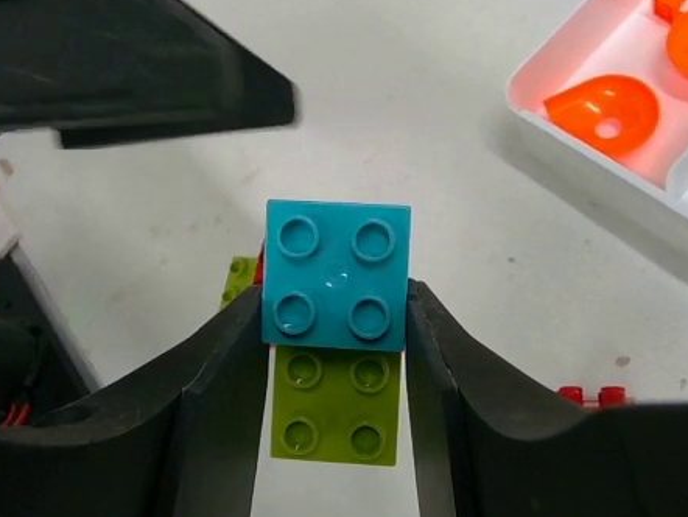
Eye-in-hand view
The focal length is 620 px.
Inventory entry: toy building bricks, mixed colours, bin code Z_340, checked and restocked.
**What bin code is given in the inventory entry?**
Bin code Z_340

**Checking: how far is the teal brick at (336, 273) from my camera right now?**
13.1 centimeters, roughly.

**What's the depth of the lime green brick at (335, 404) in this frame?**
13.8 centimeters from the camera.

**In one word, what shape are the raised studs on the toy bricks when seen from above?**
Round

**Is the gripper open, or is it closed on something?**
The gripper is closed on an object.

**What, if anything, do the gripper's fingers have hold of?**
They are holding a teal toy brick.

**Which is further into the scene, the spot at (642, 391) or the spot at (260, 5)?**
The spot at (260, 5) is farther.

